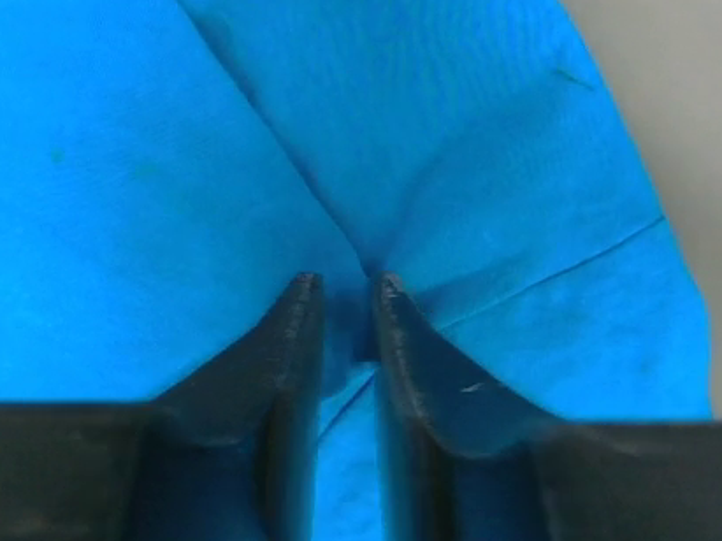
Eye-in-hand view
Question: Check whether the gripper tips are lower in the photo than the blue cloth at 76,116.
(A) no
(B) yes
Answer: B

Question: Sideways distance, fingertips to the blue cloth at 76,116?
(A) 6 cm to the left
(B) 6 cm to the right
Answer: A

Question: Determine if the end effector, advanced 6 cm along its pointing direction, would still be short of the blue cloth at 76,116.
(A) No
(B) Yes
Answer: A

